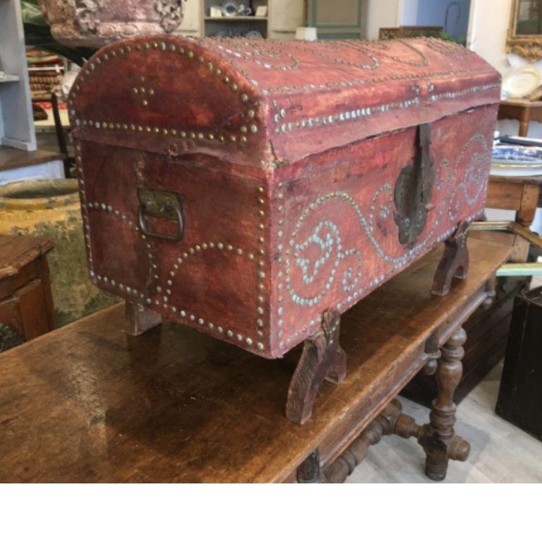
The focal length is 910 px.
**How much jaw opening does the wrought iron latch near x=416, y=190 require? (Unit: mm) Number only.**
78

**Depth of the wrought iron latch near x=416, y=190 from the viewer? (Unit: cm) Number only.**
200.3

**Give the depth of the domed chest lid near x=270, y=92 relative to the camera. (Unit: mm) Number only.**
1528

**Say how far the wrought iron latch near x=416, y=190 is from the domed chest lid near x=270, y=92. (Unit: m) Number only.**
0.586

